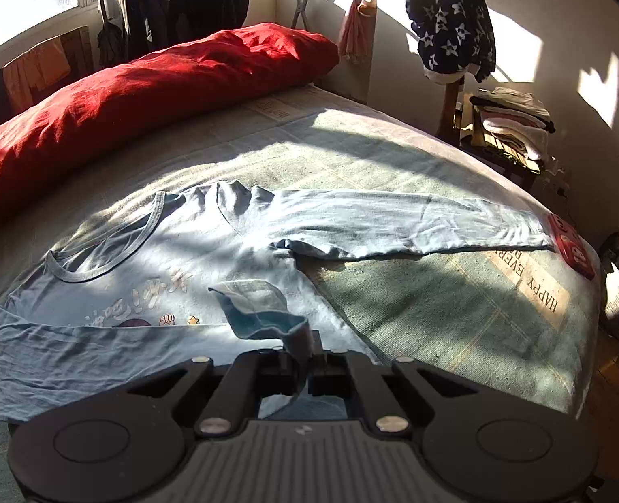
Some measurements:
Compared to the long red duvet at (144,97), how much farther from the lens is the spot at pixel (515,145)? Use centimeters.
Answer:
30.2 cm behind.
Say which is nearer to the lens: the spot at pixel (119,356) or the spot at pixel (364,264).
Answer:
It's the spot at pixel (119,356).
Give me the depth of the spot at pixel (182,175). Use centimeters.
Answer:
Roughly 42.7 cm.
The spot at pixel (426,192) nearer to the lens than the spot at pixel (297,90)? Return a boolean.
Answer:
True
